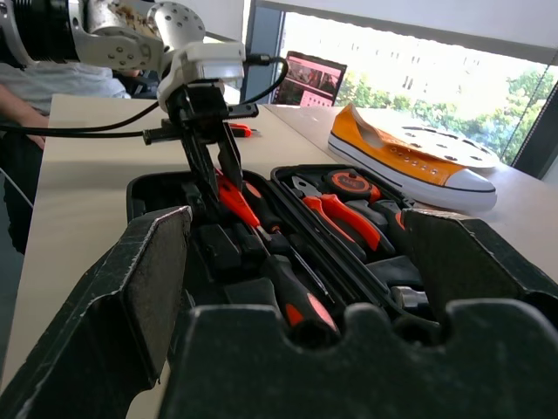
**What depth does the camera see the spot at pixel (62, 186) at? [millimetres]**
Roughly 337 millimetres

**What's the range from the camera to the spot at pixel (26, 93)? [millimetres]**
Roughly 986 millimetres

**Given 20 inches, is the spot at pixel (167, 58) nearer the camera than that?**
Yes

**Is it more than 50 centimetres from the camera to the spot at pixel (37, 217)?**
No

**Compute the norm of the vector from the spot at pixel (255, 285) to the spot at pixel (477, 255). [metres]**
Roughly 0.182 metres

